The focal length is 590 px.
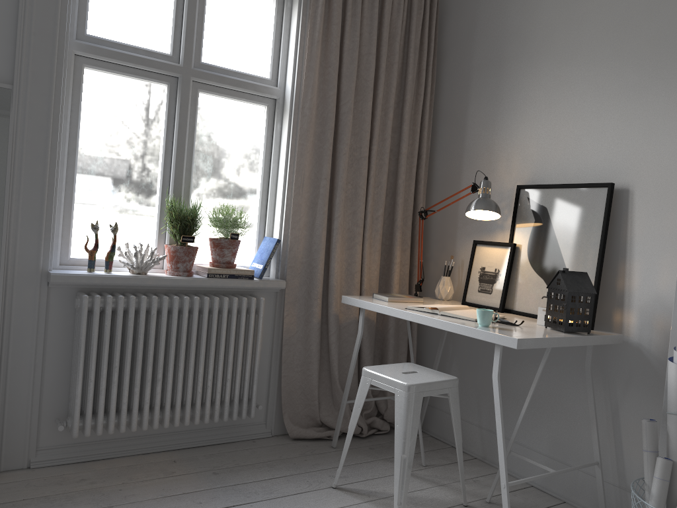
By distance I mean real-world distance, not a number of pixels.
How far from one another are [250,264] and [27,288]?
107cm

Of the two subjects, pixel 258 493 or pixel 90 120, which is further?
pixel 90 120

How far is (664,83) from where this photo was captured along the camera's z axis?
232 centimetres

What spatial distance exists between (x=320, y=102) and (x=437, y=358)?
4.89 ft

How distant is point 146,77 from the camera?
2.70 meters

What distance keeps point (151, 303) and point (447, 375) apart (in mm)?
1312

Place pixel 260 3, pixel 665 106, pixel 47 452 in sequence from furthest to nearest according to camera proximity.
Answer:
pixel 260 3 → pixel 47 452 → pixel 665 106

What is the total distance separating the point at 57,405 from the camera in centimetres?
250

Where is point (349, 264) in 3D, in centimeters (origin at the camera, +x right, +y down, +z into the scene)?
(6, 7, 312)

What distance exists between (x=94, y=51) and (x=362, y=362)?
6.51 ft

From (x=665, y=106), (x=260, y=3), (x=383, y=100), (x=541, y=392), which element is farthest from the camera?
(x=383, y=100)

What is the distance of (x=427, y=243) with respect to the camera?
3.42 m

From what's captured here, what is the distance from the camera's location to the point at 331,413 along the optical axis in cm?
309

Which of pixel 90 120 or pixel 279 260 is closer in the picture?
pixel 90 120

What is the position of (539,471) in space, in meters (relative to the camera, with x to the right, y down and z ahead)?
(0.92, 1.01, 2.70)

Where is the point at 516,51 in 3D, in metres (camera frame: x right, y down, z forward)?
(0.90, -1.01, 2.95)

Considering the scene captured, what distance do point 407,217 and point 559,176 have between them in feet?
2.93

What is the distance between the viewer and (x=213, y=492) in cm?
236

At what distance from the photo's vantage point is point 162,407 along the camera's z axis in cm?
266

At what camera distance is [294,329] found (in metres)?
3.03

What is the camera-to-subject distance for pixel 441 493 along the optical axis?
2.54 metres

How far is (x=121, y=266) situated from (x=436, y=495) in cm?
173

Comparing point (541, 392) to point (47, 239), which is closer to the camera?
point (47, 239)
